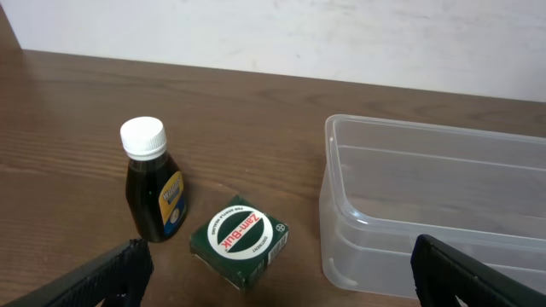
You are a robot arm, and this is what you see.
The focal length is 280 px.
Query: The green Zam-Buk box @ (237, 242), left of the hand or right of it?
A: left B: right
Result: A
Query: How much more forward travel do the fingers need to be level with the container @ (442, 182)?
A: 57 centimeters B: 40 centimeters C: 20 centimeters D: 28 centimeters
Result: C
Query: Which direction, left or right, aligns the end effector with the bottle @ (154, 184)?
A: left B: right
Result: A
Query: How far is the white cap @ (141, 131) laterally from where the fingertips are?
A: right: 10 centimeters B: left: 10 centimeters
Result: B
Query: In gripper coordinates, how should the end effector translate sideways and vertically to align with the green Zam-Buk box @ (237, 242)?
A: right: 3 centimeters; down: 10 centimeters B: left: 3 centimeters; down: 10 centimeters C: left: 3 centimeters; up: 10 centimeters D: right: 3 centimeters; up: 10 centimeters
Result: B
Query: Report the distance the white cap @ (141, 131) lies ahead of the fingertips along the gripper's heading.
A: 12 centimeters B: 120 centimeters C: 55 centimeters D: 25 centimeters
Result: A
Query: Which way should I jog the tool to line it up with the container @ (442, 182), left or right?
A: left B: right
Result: B
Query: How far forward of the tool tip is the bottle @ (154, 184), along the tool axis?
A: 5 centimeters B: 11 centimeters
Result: B
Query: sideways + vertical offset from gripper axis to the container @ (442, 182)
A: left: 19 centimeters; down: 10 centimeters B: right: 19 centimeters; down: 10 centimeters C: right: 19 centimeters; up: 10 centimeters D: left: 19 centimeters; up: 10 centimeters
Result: B
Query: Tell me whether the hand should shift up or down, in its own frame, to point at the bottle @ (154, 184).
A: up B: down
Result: B
